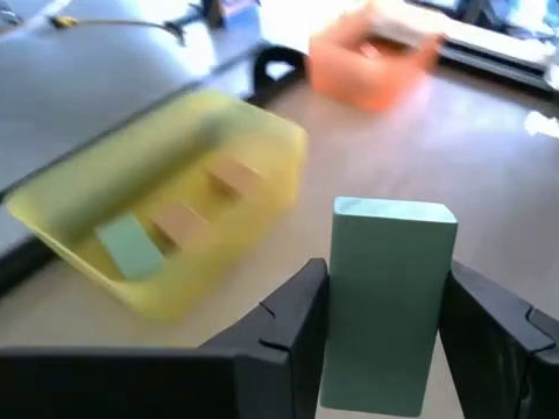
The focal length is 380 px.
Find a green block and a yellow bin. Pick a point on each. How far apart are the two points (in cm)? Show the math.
Green block: pixel (136, 255), depth ≈ 27.6 cm
Yellow bin: pixel (139, 172), depth ≈ 32.5 cm
Gap in the image plane ≈ 7.0 cm
Depth gap = 32.5 - 27.6 = 4.9 cm
Straight-line distance = √(gap in the image plane² + depth gap²) = √(7.0² + 4.9²) = 8.5 cm
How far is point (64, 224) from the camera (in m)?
0.279
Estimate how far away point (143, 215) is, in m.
0.323
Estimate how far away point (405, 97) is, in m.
0.488
